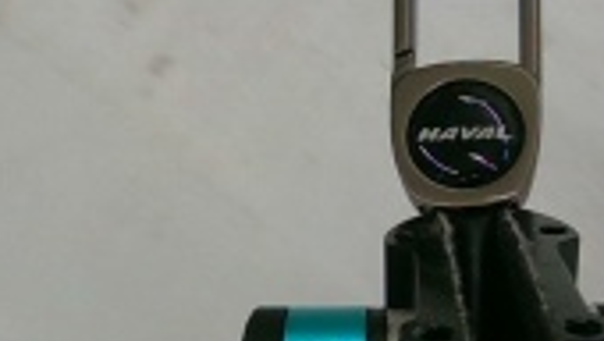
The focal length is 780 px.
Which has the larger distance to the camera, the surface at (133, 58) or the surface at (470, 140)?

the surface at (133, 58)

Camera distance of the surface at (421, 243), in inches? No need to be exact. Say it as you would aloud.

four inches

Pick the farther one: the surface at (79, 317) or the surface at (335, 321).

the surface at (79, 317)

